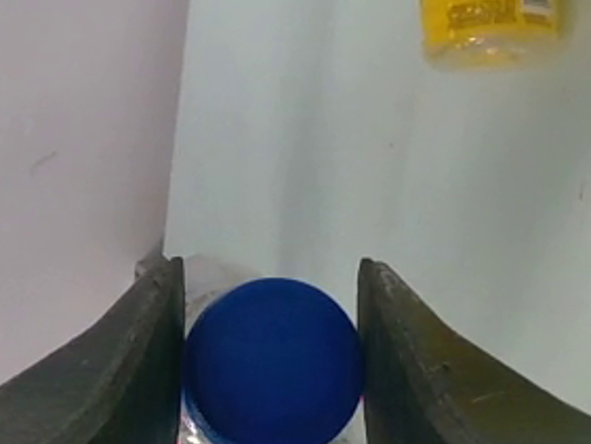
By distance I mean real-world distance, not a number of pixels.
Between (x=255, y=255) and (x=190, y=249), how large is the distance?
0.124 metres

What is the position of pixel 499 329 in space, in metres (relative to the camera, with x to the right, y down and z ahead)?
(0.118, 0.061, 0.481)

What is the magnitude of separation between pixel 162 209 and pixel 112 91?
15.2 centimetres

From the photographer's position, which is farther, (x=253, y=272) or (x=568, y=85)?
(x=253, y=272)

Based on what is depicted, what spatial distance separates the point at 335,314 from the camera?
13.6 cm

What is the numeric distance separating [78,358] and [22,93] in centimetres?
73.9

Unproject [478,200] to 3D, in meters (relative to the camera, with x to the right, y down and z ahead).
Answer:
(0.107, -0.013, 0.485)

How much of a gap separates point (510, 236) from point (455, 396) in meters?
0.398

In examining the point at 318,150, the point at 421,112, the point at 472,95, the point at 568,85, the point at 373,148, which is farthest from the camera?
the point at 318,150

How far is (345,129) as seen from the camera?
587mm

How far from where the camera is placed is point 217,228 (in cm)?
75.9

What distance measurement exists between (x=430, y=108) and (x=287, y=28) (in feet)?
0.579

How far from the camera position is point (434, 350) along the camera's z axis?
0.100 meters

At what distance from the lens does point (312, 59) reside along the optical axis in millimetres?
617

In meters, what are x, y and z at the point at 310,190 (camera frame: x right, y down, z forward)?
(0.011, -0.025, 0.631)

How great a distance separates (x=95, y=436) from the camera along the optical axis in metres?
0.076

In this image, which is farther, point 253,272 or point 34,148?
point 34,148

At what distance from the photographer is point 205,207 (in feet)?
2.550

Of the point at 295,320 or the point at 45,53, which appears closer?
the point at 295,320

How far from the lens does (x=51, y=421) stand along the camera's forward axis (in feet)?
0.257

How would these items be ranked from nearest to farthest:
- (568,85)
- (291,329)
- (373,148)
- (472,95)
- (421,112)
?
(291,329) < (568,85) < (472,95) < (421,112) < (373,148)

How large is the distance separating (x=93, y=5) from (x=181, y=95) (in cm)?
12.2

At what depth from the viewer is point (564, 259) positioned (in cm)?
43.8
